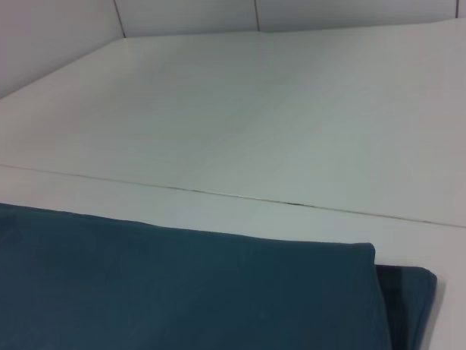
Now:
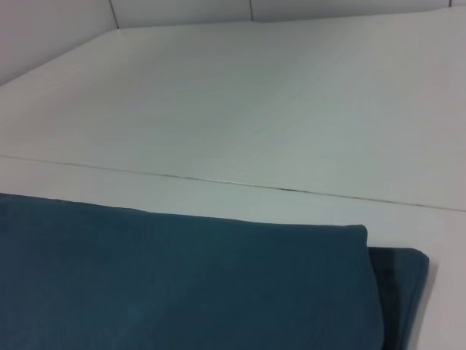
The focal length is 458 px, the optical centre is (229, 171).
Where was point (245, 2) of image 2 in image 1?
[251, 12]
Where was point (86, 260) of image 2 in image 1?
[93, 274]
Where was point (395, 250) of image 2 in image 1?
[402, 269]
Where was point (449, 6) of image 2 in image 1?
[456, 17]
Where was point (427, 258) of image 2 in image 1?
[435, 277]
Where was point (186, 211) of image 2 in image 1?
[193, 225]
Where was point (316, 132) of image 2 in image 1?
[322, 145]
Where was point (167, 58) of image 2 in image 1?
[173, 68]
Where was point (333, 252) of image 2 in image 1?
[341, 270]
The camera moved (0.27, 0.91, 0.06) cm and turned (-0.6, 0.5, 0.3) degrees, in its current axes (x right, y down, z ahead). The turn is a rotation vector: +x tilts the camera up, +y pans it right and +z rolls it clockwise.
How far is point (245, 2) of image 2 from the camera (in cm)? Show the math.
Same point in image 1: (251, 12)
Lens distortion: small
Without the rotation = (251, 12) rotated by (0.6, -0.5, -0.3) degrees = (246, 7)
Parallax in y = 7 − 2 = 5 px, too small to triangulate
Depth ≈ 100.5 cm
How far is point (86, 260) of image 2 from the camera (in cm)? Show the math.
Same point in image 1: (93, 274)
Lens distortion: small
Without the rotation = (93, 274) rotated by (0.6, -0.5, -0.3) degrees = (89, 270)
Parallax in y = 270 − 260 = 10 px
Pixels from centre = 270 − 171 = 99 px
Depth = (focal length × move down − pixels from centre × move ahead) ÷ parallax = (458 × 0.91 − 99 × 0.06) ÷ 10 = (416.78 − 5.94) ÷ 10 = 410.84 ÷ 10 = 41.1 cm
